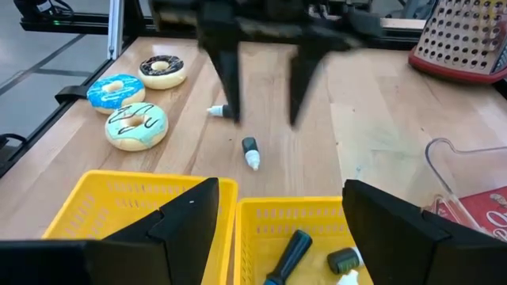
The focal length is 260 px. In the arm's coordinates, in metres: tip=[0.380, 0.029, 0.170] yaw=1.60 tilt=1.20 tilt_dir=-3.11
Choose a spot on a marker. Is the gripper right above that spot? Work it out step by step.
Marker: at (250, 150)
Spot straight below the gripper: below the image
Gap right in the image ≈ -0.017 m
Gap up in the image ≈ 0.169 m
Image right, in the arm's axes = (cos(yaw), sin(yaw)) = (cos(1.60), sin(1.60)) = (-0.029, 1.000)
Image up, in the arm's axes = (-sin(yaw), cos(yaw)) = (-1.000, -0.029)
Move = gap right × image right + gap up × image up = -0.017 × (-0.029, 1.000) + 0.169 × (-1.000, -0.029) = (-0.169, -0.022) m
Target = tip + move = (0.380, 0.029) + (-0.169, -0.022) = (0.211, 0.007) m
Distance to move = √((-0.169)² + (-0.022)²) = 0.170 m
Lined up (within 0.02 m)? 0.170 ≥ 0.02, so no
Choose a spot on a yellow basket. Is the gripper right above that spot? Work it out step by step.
Yellow basket: at (115, 196)
Spot straight below the gripper: below the image
Gap right in the image ≈ -0.157 m
Gap up in the image ≈ 0.093 m
Image right, in the arm's axes = (cos(yaw), sin(yaw)) = (cos(1.60), sin(1.60)) = (-0.029, 1.000)
Image up, in the arm's axes = (-sin(yaw), cos(yaw)) = (-1.000, -0.029)
Move = gap right × image right + gap up × image up = -0.157 × (-0.029, 1.000) + 0.093 × (-1.000, -0.029) = (-0.088, -0.160) m
Target = tip + move = (0.380, 0.029) + (-0.088, -0.160) = (0.292, -0.131) m
Distance to move = √((-0.088)² + (-0.160)²) = 0.183 m
Lined up (within 0.02 m)? 0.183 ≥ 0.02, so no
